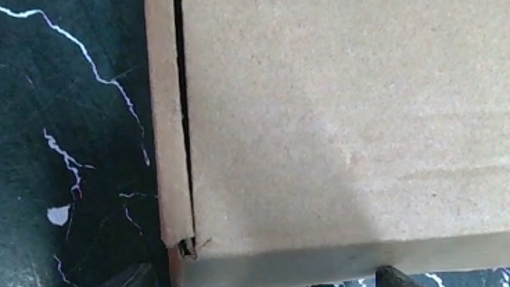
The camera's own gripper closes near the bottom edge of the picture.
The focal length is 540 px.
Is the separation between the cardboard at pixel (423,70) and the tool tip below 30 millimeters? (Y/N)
N
